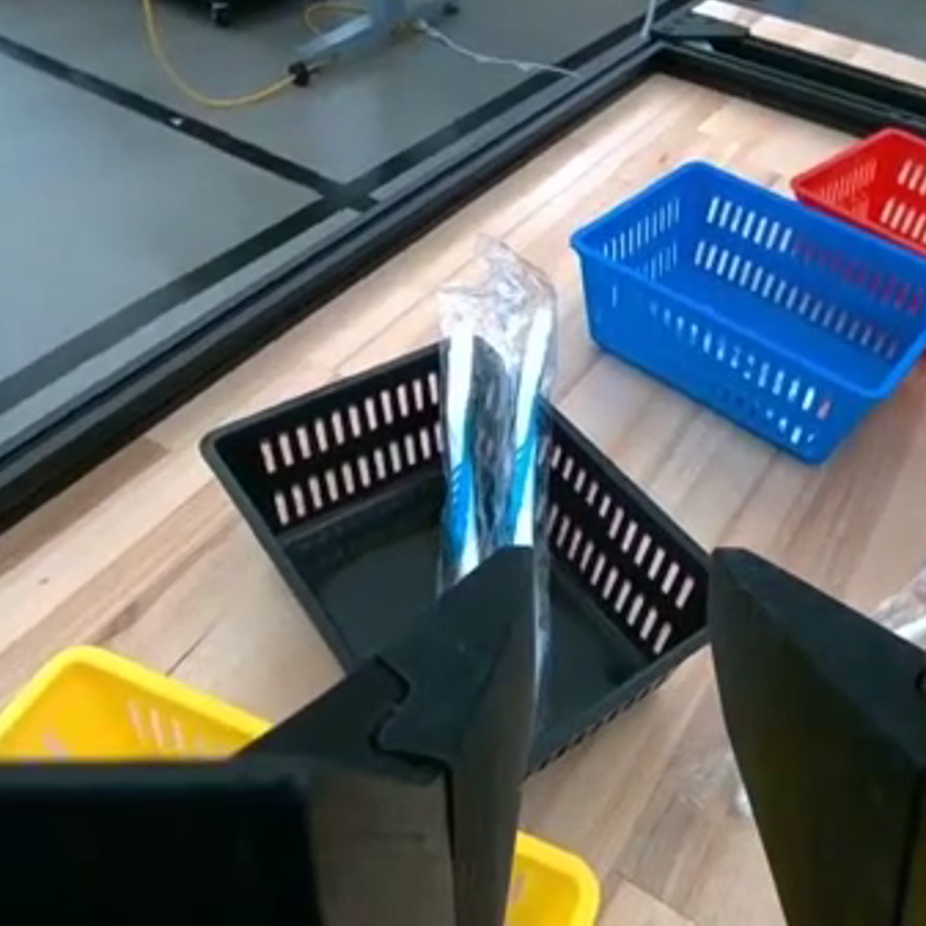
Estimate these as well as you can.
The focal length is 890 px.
> Would a move to the left bring the gripper in line with the yellow basket at pixel 103,710? (Y/N)
Y
> Compute the depth of the yellow basket at pixel 103,710 in camera coordinates.
I'd say 23.9 centimeters.
> sideways offset the black basket at pixel 328,463 vs gripper
Maybe 9.2 centimeters to the left.
> Distance from the jaw tips to the black basket at pixel 328,463 along the approach axis?
Approx. 21.0 centimeters.
> Gripper frame: the yellow basket at pixel 103,710's up/down offset from the tool axis?
Should be 9.5 centimeters down.
